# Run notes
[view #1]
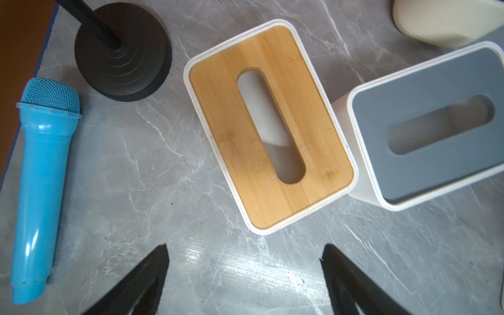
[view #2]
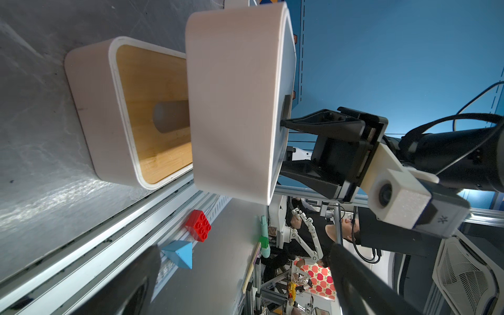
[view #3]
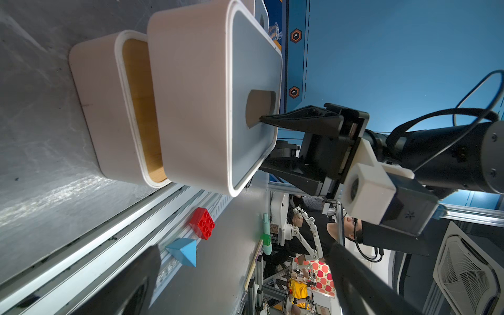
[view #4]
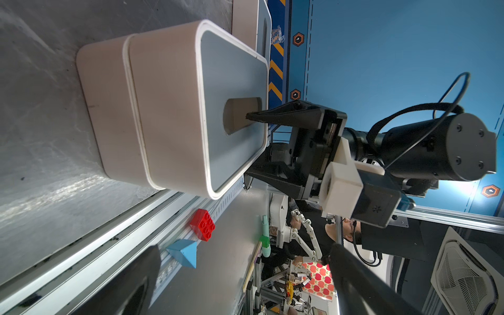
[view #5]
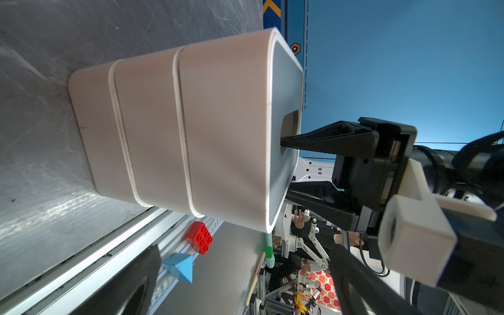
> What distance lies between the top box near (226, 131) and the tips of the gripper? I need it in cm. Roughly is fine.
About 7 centimetres from the top box near (226, 131).
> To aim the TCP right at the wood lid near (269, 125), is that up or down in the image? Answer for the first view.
Head up to aim at the wood lid near (269, 125).
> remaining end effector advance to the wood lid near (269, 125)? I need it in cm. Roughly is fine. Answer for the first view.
Roughly 16 centimetres.
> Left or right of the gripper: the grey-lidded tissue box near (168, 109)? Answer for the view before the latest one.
I'm going with left.
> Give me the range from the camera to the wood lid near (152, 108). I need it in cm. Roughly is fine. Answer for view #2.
Its depth is about 16 centimetres.
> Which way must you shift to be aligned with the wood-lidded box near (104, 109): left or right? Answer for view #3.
I'd say left.
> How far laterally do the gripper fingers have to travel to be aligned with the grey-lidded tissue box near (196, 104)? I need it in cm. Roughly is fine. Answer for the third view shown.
Approximately 3 centimetres to the left.
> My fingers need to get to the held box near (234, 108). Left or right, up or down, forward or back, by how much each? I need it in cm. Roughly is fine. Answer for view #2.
Roughly 1 centimetre to the left, 6 centimetres up and 5 centimetres forward.
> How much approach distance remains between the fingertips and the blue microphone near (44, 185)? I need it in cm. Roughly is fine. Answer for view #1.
Around 10 centimetres forward.
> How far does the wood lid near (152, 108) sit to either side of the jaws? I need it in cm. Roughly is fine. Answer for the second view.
Roughly 9 centimetres to the left.
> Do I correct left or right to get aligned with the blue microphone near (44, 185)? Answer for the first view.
I'd say left.
